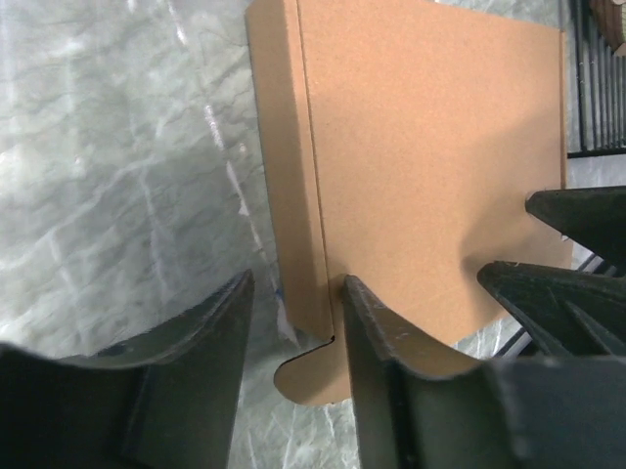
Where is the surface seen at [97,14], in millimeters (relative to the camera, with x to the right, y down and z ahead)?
(-70, -72, 123)

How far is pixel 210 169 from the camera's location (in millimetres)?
148

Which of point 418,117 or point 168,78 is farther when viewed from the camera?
point 418,117

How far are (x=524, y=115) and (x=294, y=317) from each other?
0.555ft

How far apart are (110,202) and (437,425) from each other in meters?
0.124

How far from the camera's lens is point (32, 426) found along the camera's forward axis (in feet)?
0.123

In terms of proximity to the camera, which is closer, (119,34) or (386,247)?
(119,34)

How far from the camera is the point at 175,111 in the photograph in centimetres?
13.9

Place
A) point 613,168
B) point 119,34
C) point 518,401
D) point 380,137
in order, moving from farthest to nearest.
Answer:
point 613,168
point 380,137
point 119,34
point 518,401

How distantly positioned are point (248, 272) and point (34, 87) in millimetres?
91

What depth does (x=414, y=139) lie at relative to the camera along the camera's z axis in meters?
0.165

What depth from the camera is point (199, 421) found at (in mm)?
79

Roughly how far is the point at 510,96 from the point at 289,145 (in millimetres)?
136

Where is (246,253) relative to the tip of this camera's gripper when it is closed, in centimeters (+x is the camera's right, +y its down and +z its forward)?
(-2.1, -1.1, 1.1)

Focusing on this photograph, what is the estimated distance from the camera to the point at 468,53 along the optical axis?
180 mm

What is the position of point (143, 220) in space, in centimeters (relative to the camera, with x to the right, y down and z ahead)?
(-6.0, -0.6, 13.6)

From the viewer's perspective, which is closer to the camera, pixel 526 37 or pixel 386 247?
pixel 386 247

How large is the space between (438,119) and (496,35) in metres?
0.063

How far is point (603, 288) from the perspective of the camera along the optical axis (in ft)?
0.461

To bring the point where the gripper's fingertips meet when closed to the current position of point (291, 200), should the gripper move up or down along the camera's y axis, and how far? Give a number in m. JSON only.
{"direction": "up", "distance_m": 0.032}

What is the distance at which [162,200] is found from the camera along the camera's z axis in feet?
0.457

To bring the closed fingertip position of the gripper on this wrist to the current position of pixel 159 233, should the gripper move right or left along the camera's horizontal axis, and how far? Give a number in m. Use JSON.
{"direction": "left", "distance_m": 0.050}

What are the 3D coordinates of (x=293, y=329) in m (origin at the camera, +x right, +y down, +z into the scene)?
(-0.008, 0.043, 0.176)

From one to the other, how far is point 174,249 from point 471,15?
0.172 m

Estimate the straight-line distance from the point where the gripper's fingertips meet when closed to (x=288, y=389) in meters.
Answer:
0.045

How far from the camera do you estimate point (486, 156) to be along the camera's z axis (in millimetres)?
195

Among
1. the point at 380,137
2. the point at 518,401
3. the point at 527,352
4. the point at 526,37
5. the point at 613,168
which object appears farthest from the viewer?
the point at 613,168
